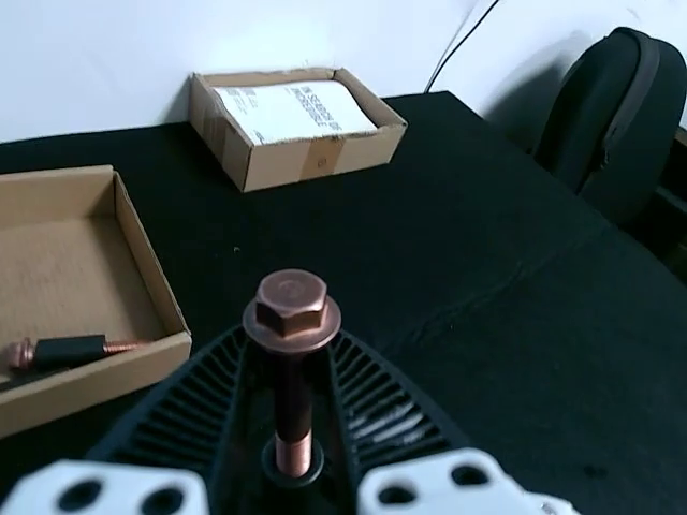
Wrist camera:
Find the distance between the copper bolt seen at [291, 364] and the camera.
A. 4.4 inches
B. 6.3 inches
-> A. 4.4 inches
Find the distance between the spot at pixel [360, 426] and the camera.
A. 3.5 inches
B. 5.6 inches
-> A. 3.5 inches
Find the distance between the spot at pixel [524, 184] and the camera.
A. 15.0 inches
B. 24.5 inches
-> B. 24.5 inches
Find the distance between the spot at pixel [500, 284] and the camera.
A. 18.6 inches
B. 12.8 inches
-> A. 18.6 inches
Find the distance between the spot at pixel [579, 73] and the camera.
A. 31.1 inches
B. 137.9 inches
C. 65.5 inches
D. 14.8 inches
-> A. 31.1 inches
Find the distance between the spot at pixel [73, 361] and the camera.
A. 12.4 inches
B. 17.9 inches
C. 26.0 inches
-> A. 12.4 inches
